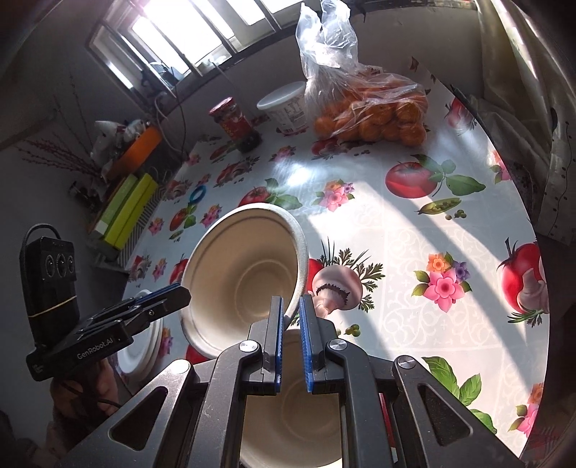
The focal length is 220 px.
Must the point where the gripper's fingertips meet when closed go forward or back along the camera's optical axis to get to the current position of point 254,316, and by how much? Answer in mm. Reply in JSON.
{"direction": "forward", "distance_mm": 70}

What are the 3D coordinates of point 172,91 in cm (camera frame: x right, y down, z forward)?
(-38.4, -51.4, 53.5)

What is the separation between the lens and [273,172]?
1.277 feet

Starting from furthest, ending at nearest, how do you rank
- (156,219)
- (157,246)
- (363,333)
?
(156,219) > (157,246) > (363,333)

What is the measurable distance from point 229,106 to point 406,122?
36.1 cm

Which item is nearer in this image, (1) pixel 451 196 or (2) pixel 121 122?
(1) pixel 451 196

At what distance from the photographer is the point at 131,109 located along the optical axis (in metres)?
0.575

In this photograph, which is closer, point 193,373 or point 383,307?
point 193,373

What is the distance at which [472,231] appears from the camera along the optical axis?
0.553 ft

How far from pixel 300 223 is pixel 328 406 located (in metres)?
0.217

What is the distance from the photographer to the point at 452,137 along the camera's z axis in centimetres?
22.8

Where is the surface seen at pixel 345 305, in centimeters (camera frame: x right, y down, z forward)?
(5.7, 5.9, 20.5)

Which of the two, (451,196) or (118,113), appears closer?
(451,196)

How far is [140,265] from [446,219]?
0.636 meters

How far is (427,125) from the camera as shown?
0.268 meters

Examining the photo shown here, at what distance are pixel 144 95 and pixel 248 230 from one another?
2.673 feet

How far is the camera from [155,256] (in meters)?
0.466

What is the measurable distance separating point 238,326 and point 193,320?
0.042m

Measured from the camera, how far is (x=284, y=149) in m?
0.420

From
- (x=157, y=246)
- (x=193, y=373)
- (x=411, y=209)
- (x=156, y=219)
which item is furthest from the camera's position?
(x=156, y=219)

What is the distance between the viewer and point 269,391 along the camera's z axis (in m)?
0.064

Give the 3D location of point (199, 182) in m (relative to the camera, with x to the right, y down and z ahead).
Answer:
(-0.238, -0.167, 0.549)

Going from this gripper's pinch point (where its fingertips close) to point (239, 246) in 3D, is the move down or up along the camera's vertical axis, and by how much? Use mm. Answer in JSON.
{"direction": "up", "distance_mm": 34}

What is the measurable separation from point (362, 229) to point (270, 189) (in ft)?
0.605

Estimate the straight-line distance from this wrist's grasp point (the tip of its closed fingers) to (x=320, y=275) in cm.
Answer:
11.2

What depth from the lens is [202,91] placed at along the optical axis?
522 millimetres

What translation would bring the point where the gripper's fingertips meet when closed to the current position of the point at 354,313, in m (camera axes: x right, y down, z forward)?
(0.062, 0.029, 0.067)
